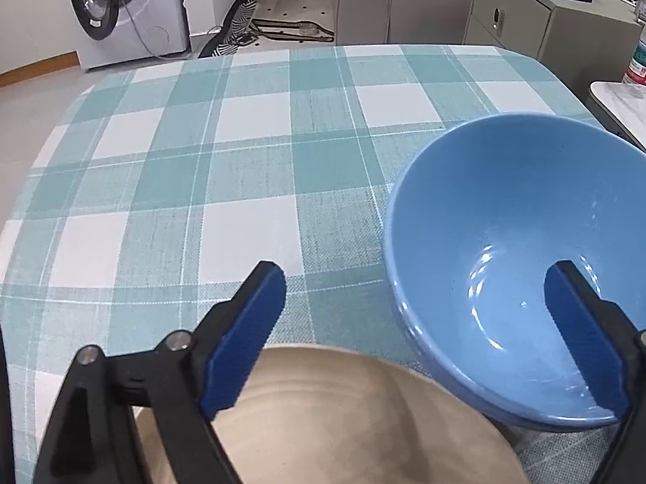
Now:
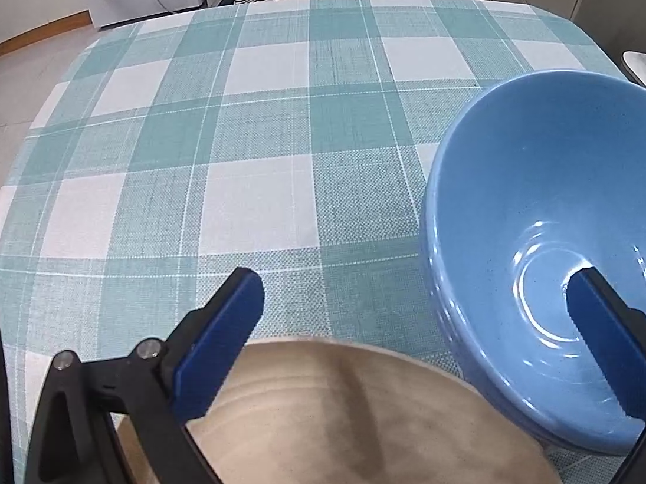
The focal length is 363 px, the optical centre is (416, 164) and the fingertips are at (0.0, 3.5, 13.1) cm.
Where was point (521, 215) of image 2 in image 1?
[477, 241]
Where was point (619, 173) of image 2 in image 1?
[567, 200]
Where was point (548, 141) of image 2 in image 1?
[497, 176]
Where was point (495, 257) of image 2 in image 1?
[454, 277]
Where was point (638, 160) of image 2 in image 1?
[583, 187]
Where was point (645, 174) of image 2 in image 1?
[590, 199]
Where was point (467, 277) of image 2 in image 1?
[428, 296]
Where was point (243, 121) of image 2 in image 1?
[234, 166]
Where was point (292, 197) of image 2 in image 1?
[279, 232]
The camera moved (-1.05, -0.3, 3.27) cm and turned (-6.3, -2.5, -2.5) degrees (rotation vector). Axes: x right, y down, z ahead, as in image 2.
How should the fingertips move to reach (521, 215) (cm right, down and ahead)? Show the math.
Match in image 1: (477, 241)
Lens distortion: too large to triangulate
Depth: about 18.5 cm
Right of the camera: about 5.6 cm
Down from the camera: about 2.7 cm
From the fingertips = (right, down, depth) - fingertips = (5.6, 2.7, 18.5) - (0.0, 3.5, 13.1) = (5.6, -0.8, 5.4) cm
Between the fingers? no
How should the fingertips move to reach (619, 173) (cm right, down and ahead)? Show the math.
Match in image 1: (567, 200)
Lens distortion: too large to triangulate
Depth: about 18.6 cm
Right of the camera: about 11.8 cm
Down from the camera: about 0.5 cm
From the fingertips = (right, down, depth) - fingertips = (11.8, 0.5, 18.6) - (0.0, 3.5, 13.1) = (11.8, -3.0, 5.5) cm
Between the fingers? no
